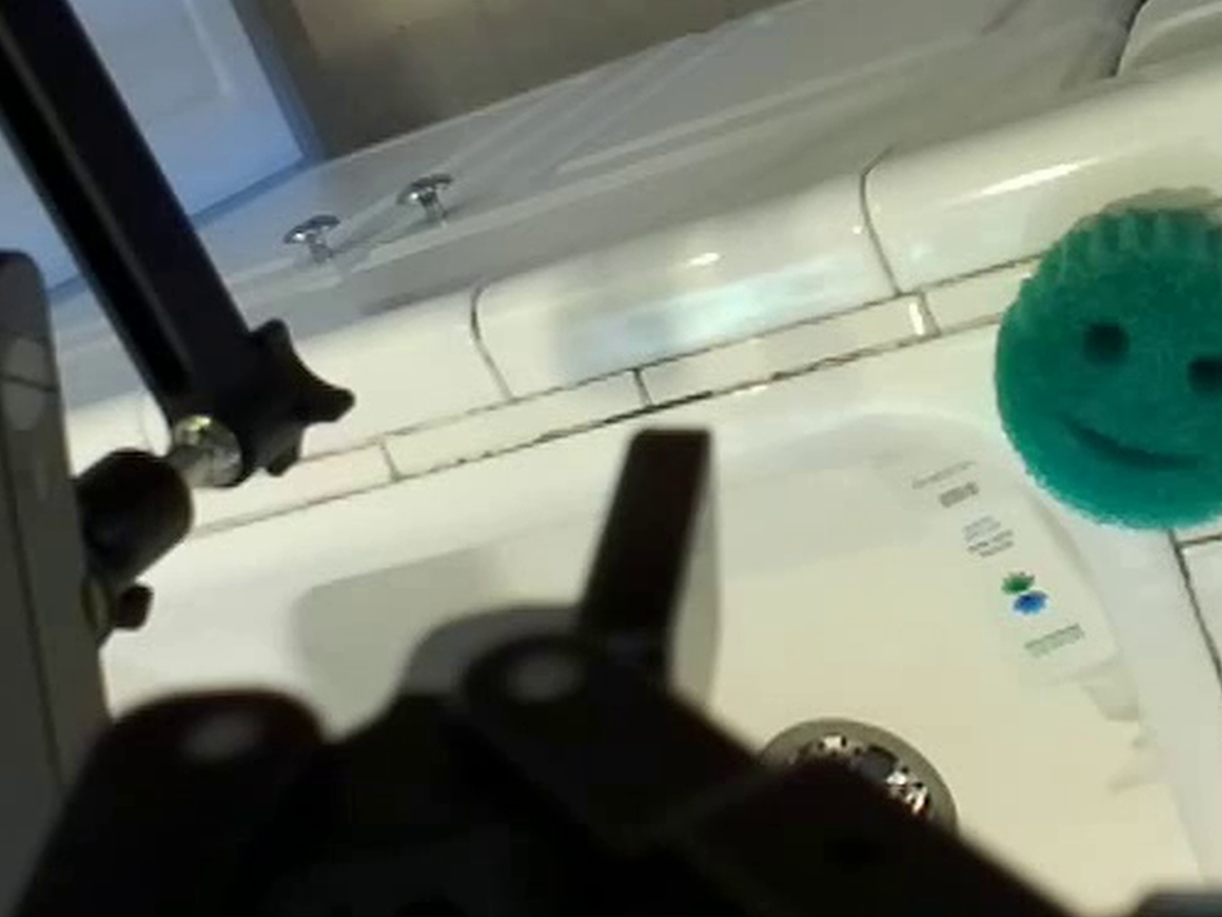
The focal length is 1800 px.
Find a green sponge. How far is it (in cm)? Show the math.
Location: (1151, 394)
Edges: (1151, 210), (1151, 527)
Size in pixels = 527 − 210 = 317 px
True size ≈ 10.0 cm
Distance = focal length × true size ÷ size in pixels = 1800 × 10.0 ÷ 317 = 56.8 cm
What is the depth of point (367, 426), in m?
0.69
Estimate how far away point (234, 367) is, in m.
0.47
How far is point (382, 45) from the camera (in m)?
1.66
